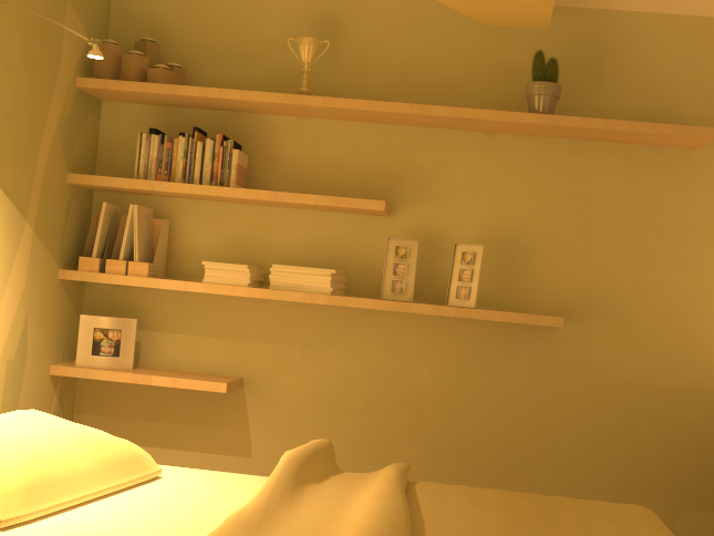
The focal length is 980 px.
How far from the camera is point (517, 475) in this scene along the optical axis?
13.7ft

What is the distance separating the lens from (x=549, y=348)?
13.7 ft

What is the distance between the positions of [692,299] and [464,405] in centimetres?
107

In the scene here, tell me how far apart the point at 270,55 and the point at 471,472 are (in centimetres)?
202

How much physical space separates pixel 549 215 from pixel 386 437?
3.91 feet

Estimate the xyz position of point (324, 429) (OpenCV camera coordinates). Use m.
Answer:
(-0.14, 0.71, 4.28)

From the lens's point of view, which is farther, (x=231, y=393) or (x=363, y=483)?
(x=231, y=393)

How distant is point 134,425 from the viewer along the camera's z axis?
4.37 m

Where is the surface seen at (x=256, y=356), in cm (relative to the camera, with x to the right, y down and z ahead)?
(-44, 39, 432)

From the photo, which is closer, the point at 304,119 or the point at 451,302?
the point at 451,302

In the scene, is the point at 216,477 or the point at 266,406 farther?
the point at 266,406

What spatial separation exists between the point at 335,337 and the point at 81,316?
42.4 inches

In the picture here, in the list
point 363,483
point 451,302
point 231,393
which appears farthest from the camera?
point 231,393

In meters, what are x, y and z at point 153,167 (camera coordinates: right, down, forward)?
(-0.85, -0.42, 4.15)

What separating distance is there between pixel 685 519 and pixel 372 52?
7.92ft

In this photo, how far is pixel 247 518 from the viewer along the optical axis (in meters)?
2.28

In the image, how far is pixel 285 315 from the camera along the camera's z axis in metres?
4.31

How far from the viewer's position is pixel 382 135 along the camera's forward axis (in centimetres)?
429

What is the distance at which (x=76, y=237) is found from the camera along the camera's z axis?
428cm

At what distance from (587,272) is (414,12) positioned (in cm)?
135

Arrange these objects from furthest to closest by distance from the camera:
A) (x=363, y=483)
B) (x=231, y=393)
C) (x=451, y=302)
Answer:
(x=231, y=393) > (x=451, y=302) > (x=363, y=483)

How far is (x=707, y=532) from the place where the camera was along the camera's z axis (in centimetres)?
409

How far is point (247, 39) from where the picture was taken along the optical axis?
14.3 ft
